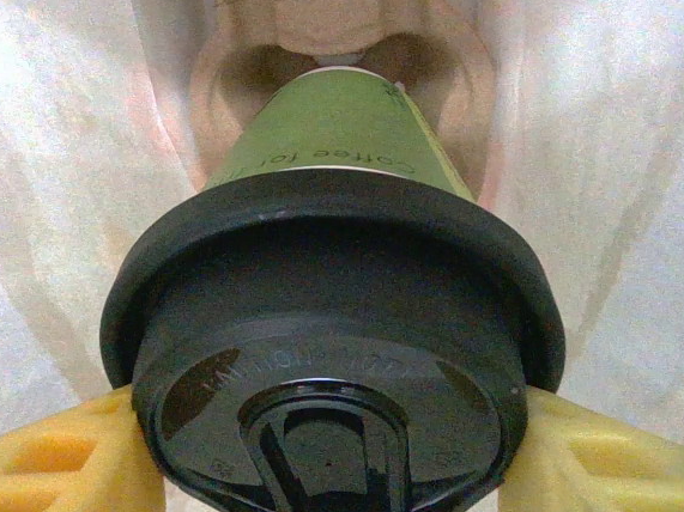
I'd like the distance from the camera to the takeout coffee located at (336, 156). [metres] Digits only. 0.086
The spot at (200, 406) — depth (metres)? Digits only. 0.069
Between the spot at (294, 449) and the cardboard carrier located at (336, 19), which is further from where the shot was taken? cardboard carrier located at (336, 19)
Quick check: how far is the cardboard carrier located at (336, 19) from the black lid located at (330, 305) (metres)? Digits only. 0.122
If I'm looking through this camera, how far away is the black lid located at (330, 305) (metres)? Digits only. 0.060
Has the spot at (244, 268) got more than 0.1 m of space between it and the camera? nope
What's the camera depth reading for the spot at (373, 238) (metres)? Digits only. 0.069
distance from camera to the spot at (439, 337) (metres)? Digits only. 0.062
